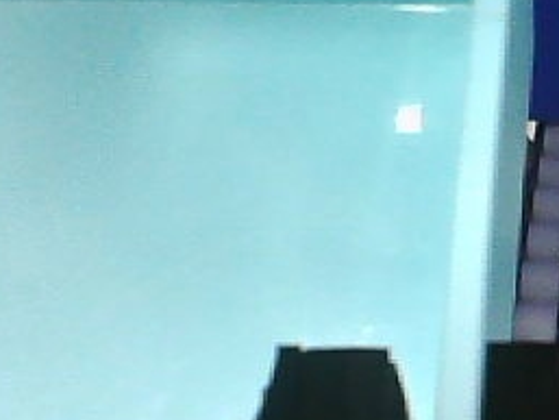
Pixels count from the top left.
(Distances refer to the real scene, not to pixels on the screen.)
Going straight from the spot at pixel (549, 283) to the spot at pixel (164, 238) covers 42.6 centimeters.
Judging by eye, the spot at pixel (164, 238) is 22.6 centimeters from the camera.
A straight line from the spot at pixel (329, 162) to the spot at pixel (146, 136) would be 3.9 centimeters long.
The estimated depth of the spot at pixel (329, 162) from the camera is 22.3 centimeters.
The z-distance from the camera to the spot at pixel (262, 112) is 22.9 centimeters.
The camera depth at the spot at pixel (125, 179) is 23.0 centimeters.
